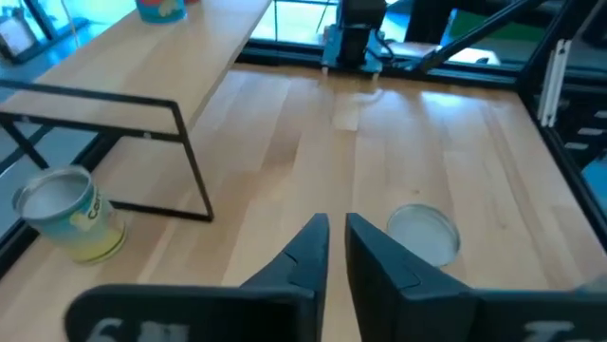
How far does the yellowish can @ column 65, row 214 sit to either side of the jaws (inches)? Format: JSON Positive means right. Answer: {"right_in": -9.5}
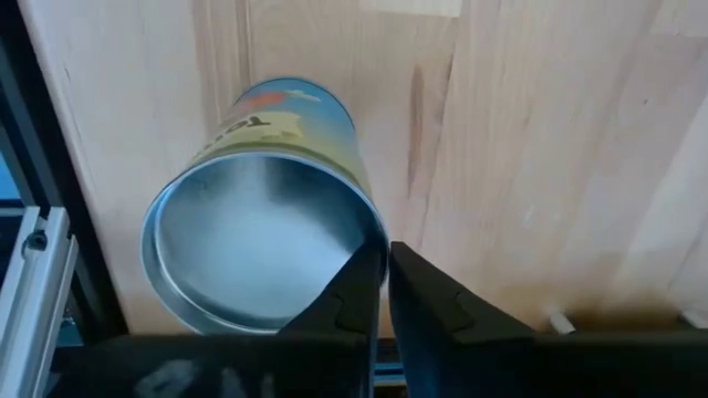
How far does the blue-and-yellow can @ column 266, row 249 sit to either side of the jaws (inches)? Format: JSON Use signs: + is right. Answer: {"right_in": -1.5}
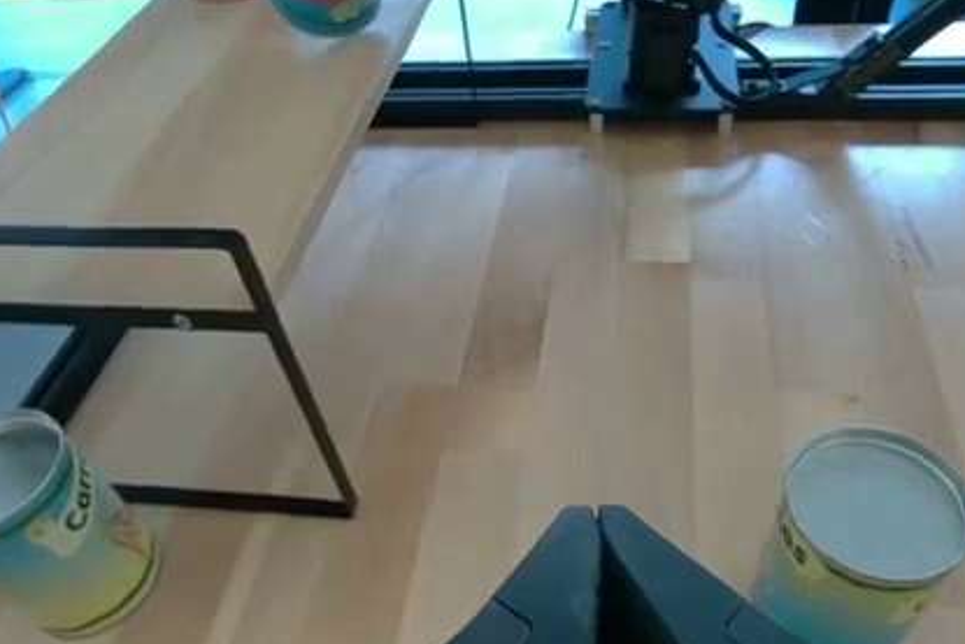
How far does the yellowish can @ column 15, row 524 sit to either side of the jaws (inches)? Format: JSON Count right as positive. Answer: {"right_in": -8.6}
